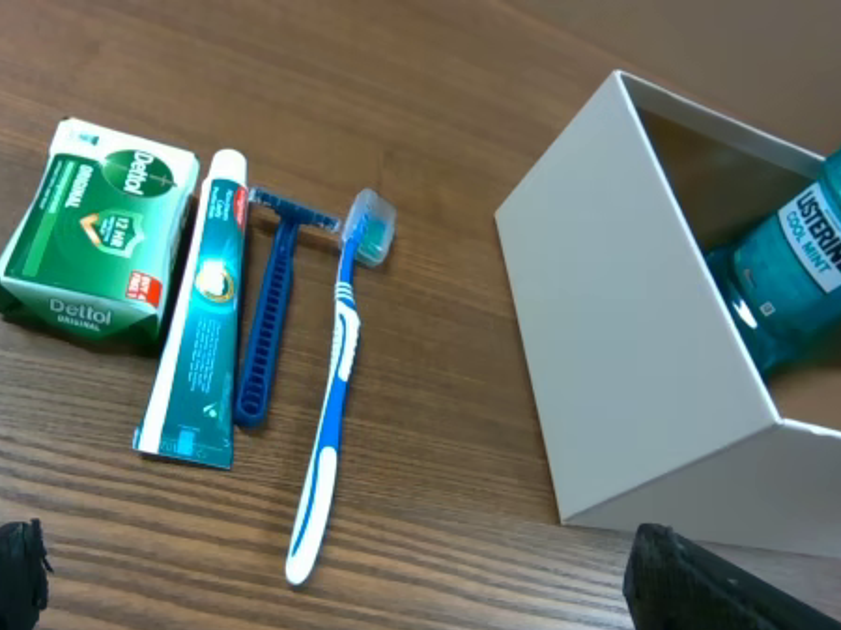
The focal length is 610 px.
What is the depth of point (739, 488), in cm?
21.8
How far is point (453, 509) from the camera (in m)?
0.243
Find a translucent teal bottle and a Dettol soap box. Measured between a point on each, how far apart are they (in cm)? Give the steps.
Translucent teal bottle: at (834, 249), depth ≈ 30.1 cm
Dettol soap box: at (83, 270), depth ≈ 20.5 cm
Offset in the image plane ≈ 33.6 cm
Depth offset = 30.1 − 20.5 = 9.6 cm
Total distance = √(offset in the image plane² + depth offset²) = √(33.6² + 9.6²) = 34.9 cm
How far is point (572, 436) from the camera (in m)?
0.257
